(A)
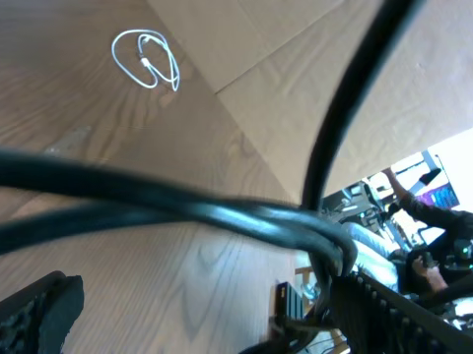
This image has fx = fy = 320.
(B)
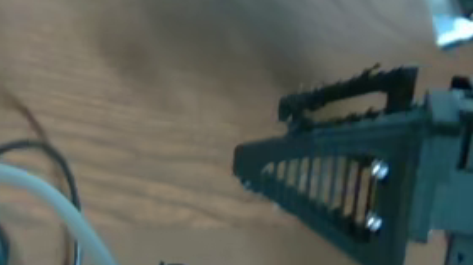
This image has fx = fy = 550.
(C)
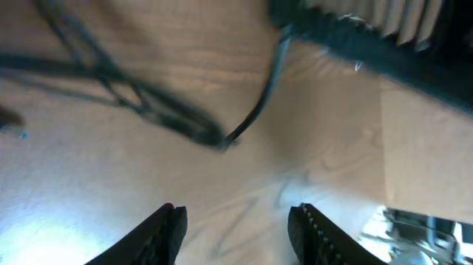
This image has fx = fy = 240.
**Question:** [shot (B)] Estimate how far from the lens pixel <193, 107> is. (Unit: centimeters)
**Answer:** 46.4

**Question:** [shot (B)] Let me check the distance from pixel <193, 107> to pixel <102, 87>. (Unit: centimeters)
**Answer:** 9.0

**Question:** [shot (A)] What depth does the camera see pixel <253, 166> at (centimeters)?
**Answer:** 81.7

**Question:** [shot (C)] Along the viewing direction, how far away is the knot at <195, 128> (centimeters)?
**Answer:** 31.0

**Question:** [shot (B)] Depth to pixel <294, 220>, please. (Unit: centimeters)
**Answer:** 53.0

